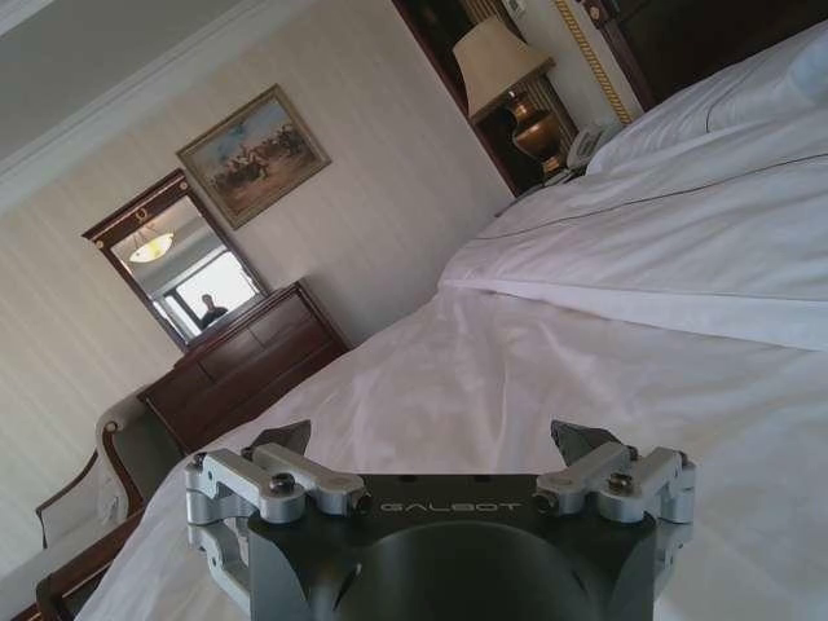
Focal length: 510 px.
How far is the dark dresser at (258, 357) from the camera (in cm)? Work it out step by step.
Real span: about 113.2 cm
Opposite edges: (166, 425), (321, 312)
Span in the image = sqrt((321 - 166)^2 + (425 - 312)^2) = 192 px
Distance from the camera = focal length * real span / span in the image = 510 * 113.2 / 192 = 300.7 cm
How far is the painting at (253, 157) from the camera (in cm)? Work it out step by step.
Real span: about 77.8 cm
Opposite edges: (206, 191), (303, 123)
Span in the image = sqrt((303 - 206)^2 + (191 - 123)^2) = 118 px
Distance from the camera = focal length * real span / span in the image = 510 * 77.8 / 118 = 336.3 cm
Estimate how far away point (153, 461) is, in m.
3.004
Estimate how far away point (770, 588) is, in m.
0.270
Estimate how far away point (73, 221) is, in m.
3.228
